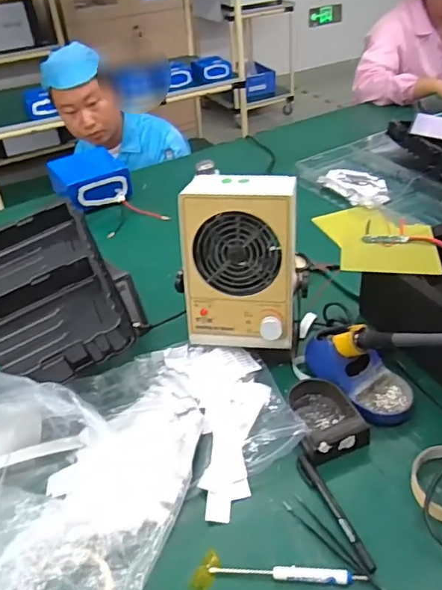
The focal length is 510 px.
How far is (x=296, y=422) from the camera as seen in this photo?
23.69 inches

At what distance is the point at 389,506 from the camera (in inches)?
20.94

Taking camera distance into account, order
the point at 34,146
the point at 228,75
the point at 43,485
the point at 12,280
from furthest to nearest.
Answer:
the point at 34,146 > the point at 228,75 > the point at 12,280 > the point at 43,485

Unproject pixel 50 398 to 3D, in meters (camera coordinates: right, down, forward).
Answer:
(-0.180, 0.109, 0.557)

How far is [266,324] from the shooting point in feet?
2.154

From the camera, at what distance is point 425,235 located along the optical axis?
0.713 m

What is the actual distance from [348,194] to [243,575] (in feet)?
2.450

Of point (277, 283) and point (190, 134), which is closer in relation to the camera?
point (277, 283)

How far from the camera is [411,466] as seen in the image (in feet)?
1.851

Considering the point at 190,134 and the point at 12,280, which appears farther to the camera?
the point at 190,134

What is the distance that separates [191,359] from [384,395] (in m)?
0.259

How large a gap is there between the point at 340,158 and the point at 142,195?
48.3cm

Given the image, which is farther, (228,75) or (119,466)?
(228,75)

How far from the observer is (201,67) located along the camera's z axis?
6.675 feet

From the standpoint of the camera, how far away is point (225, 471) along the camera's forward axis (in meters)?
0.589

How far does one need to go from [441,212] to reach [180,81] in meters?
1.356

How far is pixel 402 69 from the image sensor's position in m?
1.477

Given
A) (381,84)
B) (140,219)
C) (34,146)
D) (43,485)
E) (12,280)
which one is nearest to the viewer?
(43,485)

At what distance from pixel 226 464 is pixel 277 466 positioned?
0.058m

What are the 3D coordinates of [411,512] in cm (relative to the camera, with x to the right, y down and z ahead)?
(19.4, 22.0, 52.3)

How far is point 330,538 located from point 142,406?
263 millimetres

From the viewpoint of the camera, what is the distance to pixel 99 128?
1.335 metres

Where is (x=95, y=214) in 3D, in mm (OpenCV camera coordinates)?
(-257, -166, 1059)
